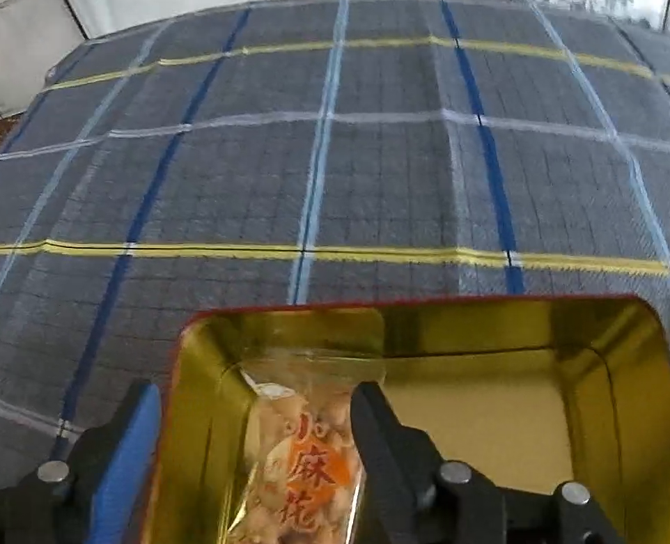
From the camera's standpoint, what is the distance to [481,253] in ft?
0.661

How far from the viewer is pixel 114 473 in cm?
6.9

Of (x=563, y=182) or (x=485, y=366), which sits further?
(x=563, y=182)

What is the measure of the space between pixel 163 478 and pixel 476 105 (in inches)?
10.88

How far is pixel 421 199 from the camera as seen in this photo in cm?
22.3

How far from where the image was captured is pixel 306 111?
274 millimetres

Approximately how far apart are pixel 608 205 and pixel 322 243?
0.560 feet

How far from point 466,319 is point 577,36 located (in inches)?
14.22

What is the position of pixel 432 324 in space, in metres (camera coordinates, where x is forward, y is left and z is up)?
(0.144, -0.034, -0.018)

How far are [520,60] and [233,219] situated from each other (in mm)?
265

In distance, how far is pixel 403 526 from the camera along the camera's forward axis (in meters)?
0.070

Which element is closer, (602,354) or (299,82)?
(602,354)

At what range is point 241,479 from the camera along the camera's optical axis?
0.136 meters

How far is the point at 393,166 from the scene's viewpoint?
23.8 cm

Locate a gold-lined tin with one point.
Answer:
(631, 393)

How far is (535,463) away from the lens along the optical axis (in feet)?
0.480

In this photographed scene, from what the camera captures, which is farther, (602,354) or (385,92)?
(385,92)

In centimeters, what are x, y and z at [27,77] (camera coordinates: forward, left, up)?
(88.5, 84.3, 56.9)
